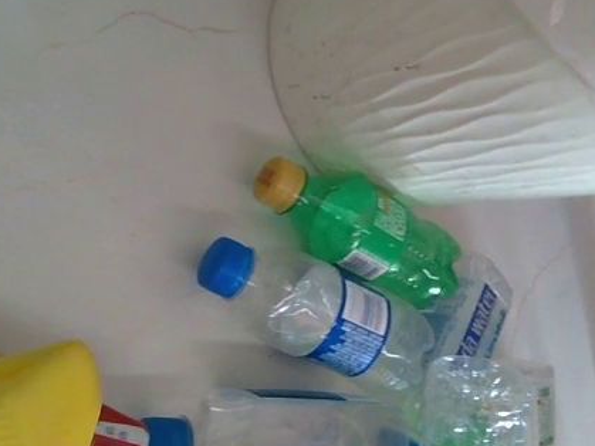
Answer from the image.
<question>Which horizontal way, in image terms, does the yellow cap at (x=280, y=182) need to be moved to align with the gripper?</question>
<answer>Right</answer>
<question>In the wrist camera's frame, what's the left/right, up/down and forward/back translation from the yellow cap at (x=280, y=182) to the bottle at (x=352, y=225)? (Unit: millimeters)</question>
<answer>42 millimetres right, 26 millimetres down and 15 millimetres forward</answer>
